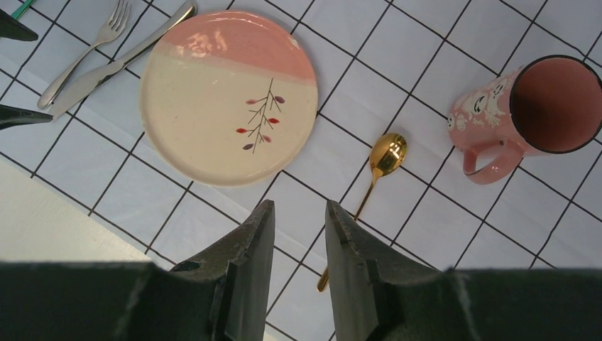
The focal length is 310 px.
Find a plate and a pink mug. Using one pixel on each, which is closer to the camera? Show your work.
Plate: pixel (228, 90), depth ≈ 36.6 cm
Pink mug: pixel (529, 115), depth ≈ 32.5 cm
Comparison: 32.5 < 36.6
Closer: pink mug
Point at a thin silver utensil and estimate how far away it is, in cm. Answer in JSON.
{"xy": [113, 26], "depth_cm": 37.0}
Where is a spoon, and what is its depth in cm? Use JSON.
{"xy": [390, 149], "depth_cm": 35.4}
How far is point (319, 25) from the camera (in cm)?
37.7
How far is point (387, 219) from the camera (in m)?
0.376
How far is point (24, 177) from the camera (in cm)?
36.4
